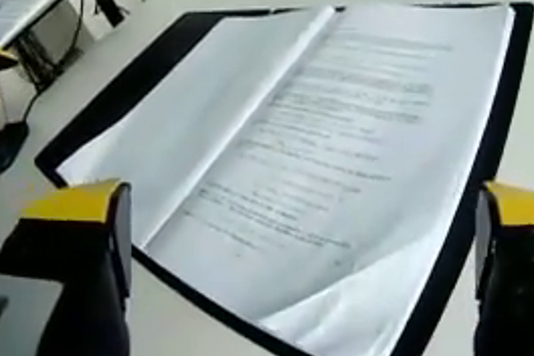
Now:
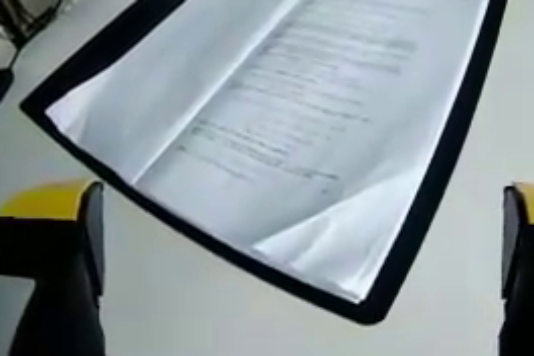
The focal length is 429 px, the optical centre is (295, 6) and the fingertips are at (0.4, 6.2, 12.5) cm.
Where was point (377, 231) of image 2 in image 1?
[391, 307]
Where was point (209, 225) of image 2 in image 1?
[217, 297]
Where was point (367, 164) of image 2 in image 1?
[382, 229]
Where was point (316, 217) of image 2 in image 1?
[327, 291]
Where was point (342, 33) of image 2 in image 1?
[356, 78]
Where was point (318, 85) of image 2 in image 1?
[330, 141]
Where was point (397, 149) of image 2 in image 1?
[416, 210]
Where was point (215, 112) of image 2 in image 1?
[222, 173]
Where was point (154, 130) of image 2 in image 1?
[161, 193]
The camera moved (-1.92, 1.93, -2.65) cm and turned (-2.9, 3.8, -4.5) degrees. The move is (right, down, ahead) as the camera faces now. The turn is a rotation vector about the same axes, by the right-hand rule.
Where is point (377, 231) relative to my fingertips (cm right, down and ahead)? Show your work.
Same point in image 1: (391, 307)
Lens distortion: too large to triangulate
Estimated depth ≈ 20.6 cm
Right of the camera ≈ 4.4 cm
Down from the camera ≈ 12.2 cm
Offset = (right, down, depth) - fingertips = (4.4, 12.2, 20.6) - (0.4, 6.2, 12.5) = (4.0, 6.0, 8.1) cm
If I closed now, would that point be between the fingertips? no
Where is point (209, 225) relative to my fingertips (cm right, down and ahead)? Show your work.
Same point in image 1: (217, 297)
Lens distortion: too large to triangulate
Estimated depth ≈ 23.9 cm
Right of the camera ≈ -5.4 cm
Down from the camera ≈ 13.7 cm
Offset = (right, down, depth) - fingertips = (-5.4, 13.7, 23.9) - (0.4, 6.2, 12.5) = (-5.8, 7.5, 11.4) cm
If I closed now, would that point be between the fingertips? no
